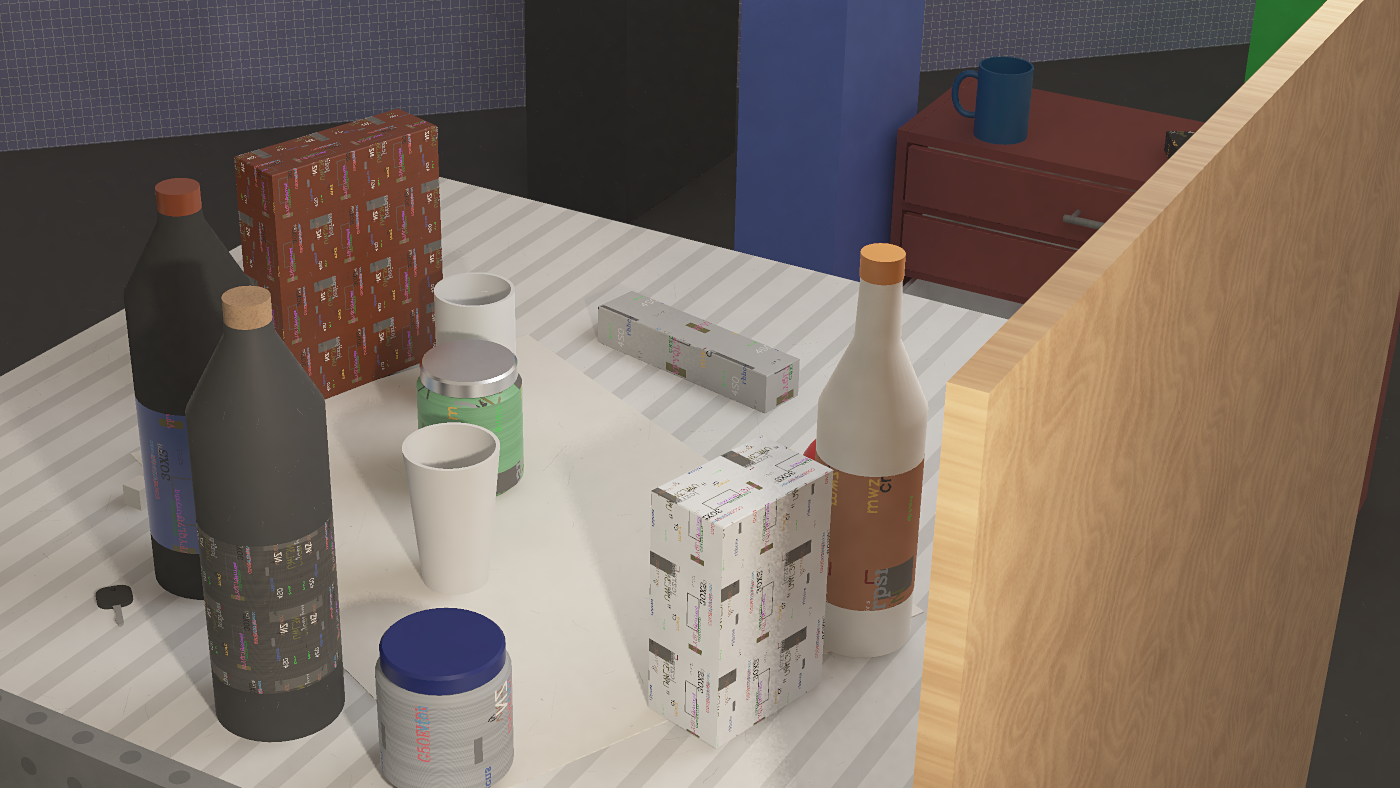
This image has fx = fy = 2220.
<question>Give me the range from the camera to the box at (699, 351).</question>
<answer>1.93 m</answer>
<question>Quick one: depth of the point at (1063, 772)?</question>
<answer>1.26 m</answer>
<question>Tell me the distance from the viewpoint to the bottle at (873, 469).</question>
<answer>1.51 m</answer>
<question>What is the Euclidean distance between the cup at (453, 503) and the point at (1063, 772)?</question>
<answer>0.53 m</answer>
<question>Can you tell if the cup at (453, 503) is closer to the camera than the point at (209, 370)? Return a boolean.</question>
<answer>false</answer>
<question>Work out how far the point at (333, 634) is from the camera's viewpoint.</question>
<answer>1.48 m</answer>
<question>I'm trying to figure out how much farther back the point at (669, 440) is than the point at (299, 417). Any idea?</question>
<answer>0.47 m</answer>
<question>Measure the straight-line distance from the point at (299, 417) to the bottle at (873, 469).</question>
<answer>0.39 m</answer>
